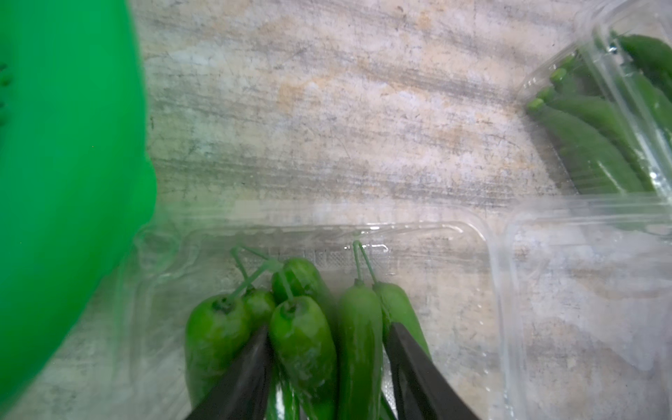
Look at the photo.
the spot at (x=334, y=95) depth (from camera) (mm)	146
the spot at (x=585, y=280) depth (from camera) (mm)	170
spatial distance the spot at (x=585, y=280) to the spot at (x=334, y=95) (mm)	216
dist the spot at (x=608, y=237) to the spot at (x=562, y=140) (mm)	87
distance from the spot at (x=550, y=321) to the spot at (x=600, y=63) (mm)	171
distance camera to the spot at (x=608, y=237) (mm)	179
